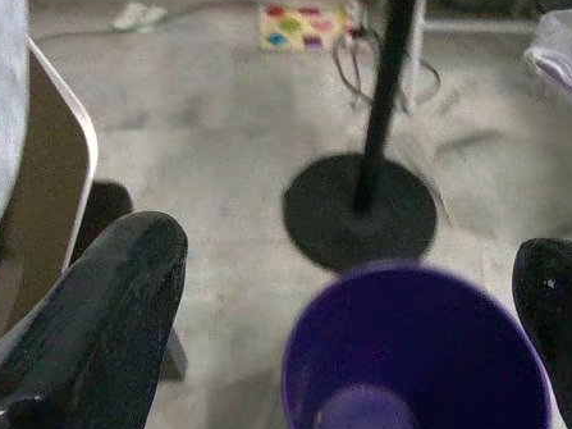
I wonder if the spot at pixel (407, 159) is further away from the camera than the power strip @ (301, 26). Return a boolean.
False

I wonder if the spot at pixel (213, 220) is further away from the camera than the spot at pixel (132, 237). Return a boolean.
True

I wonder if the spot at pixel (21, 260) is further away from the camera than the spot at pixel (146, 37). Return a boolean.
False

I wonder if the spot at pixel (257, 419) is further away from the camera than the spot at pixel (96, 336). Return a boolean.
True

What is the direct line distance between the spot at pixel (21, 260) and the power strip @ (301, 26)? Answer in a sentence.
The distance of the spot at pixel (21, 260) from the power strip @ (301, 26) is about 1.161m.

